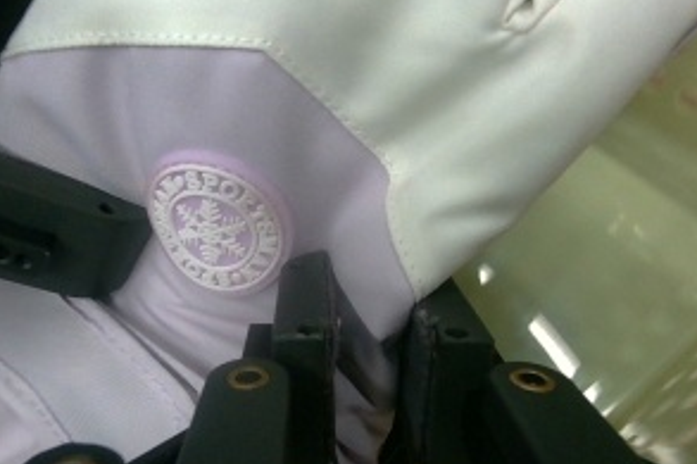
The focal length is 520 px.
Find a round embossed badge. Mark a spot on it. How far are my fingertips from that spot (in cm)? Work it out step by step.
Where the fingertips would meet: at (349, 305), depth ≈ 11.2 cm
Round embossed badge: at (220, 224), depth ≈ 8.4 cm
Ahead = object depth − fingertip depth = 8.4 − 11.2 = -2.8 cm
Right of the fingertips ≈ -2.3 cm
Down from the fingertips ≈ -1.5 cm
Distance = √(ahead² + right² + down²) = √((-2.8)² + (-2.3)² + (-1.5)²) = 3.9 cm
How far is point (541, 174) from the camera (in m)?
0.08
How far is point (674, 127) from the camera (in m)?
0.20
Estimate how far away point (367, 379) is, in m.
0.09
